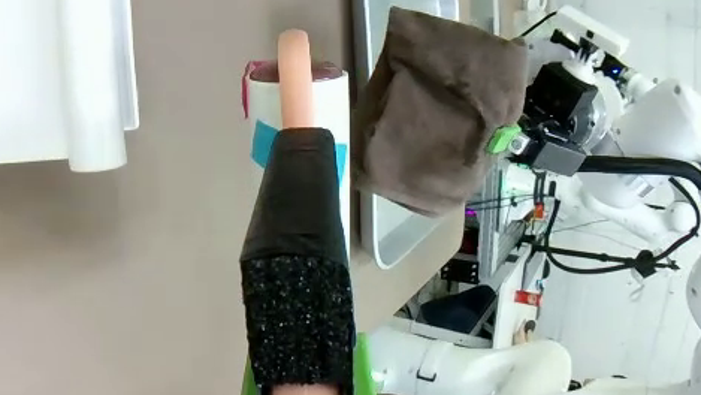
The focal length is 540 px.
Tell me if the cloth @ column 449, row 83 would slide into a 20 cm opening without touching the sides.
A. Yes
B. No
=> A. Yes
